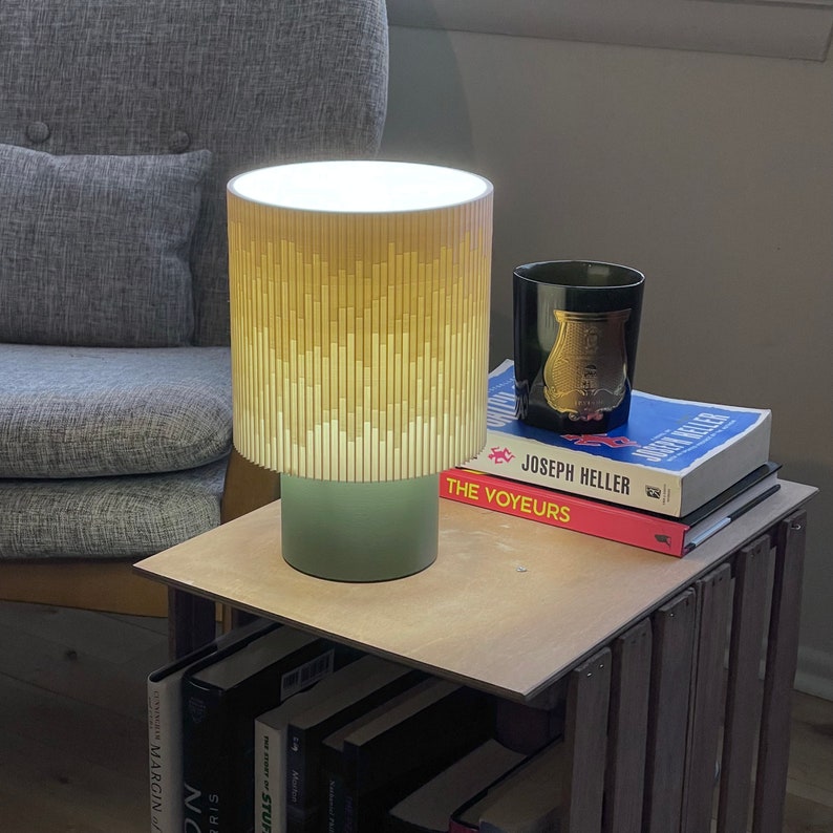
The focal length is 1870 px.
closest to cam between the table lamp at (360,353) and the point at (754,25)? the table lamp at (360,353)
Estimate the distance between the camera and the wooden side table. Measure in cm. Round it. 114 centimeters
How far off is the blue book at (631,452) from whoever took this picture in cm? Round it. 127 centimeters
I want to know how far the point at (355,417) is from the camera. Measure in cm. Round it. 115 centimeters
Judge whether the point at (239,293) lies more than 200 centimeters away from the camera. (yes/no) no
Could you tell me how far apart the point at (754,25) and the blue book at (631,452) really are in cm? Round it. 56 centimeters
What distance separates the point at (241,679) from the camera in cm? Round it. 125 centimeters
